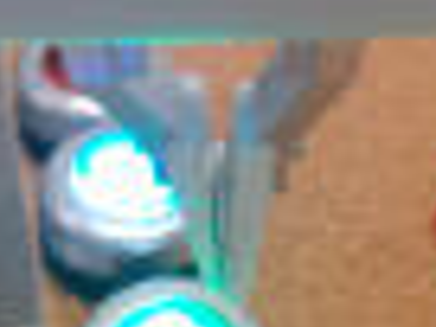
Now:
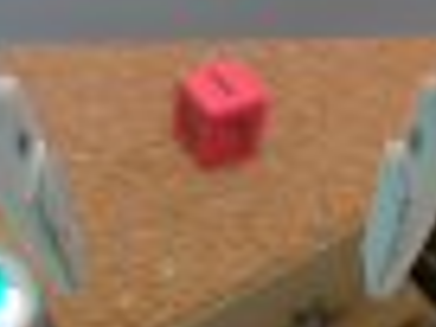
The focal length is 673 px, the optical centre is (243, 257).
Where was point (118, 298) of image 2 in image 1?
out of view
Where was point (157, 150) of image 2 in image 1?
[413, 240]
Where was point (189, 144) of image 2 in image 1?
out of view
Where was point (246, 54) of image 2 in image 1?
out of view
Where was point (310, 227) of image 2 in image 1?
out of view
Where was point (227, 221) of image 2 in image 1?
out of view
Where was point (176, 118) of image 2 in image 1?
out of view
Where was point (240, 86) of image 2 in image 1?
out of view
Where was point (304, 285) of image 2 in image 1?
out of view
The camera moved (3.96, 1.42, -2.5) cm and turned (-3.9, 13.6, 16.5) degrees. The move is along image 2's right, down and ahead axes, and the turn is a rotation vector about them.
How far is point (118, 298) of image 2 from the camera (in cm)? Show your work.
Match in image 1: out of view, so can't triangulate
Estimated depth ≈ 28.1 cm
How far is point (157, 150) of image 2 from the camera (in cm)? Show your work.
Match in image 1: (413, 240)
Lens distortion: small
With the camera's turn undone = (413, 240) rotated by (3.9, -13.6, -16.5) degrees = (234, 172)
Shift in x = 234 - 157 = 77 px
Pixels from centre = 234 - 243 = -9 px
Depth = (focal length · move right - pixels from centre · move ahead) / shift = (673 · 3.96 - (-9) · (-2.5)) / 77 = (2665.08 - 22.5) / 77 = 2642.58 / 77 = 34.3 cm
